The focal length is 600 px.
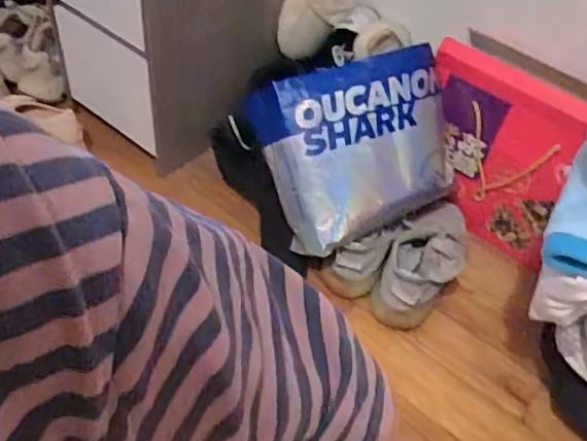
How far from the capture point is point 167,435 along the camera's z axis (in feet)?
0.70

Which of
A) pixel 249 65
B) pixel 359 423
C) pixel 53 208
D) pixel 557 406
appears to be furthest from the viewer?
pixel 249 65

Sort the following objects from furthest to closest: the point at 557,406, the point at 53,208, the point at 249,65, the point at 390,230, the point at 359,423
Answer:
1. the point at 249,65
2. the point at 390,230
3. the point at 557,406
4. the point at 359,423
5. the point at 53,208

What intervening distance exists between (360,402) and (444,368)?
0.74 m

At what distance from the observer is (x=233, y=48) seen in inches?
48.83

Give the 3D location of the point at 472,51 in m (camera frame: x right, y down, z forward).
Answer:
(0.286, -0.272, 0.969)

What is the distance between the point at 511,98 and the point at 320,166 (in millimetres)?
327

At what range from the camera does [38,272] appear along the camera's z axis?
6.27 inches

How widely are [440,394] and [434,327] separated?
11.3 centimetres

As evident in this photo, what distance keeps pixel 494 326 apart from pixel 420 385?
0.536 feet

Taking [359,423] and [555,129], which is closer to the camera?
[359,423]

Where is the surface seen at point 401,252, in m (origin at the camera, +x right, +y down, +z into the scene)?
(0.181, 0.054, 1.015)

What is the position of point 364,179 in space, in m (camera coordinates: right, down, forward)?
(0.109, -0.063, 0.933)

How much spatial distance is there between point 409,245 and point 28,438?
0.92 meters

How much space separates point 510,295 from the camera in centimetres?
102.3

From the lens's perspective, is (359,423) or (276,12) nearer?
(359,423)

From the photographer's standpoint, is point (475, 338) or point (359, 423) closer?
point (359, 423)

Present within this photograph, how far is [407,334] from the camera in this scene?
3.298ft

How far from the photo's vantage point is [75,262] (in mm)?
169

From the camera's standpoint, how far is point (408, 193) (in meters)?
1.00

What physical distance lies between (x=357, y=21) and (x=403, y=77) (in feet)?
0.82

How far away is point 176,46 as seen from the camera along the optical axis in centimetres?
122.1

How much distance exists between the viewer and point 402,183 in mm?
982
